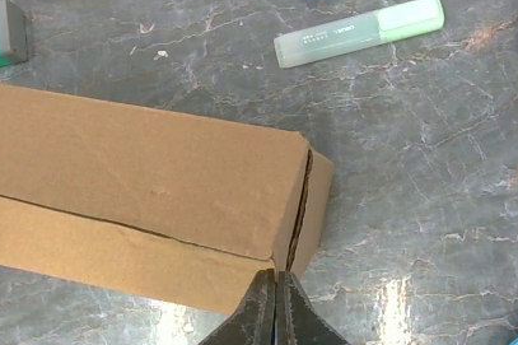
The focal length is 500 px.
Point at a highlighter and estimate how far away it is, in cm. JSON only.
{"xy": [414, 18], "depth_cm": 33.5}
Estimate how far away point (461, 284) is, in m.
0.336
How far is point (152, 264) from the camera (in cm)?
15.5
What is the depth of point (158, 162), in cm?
16.5
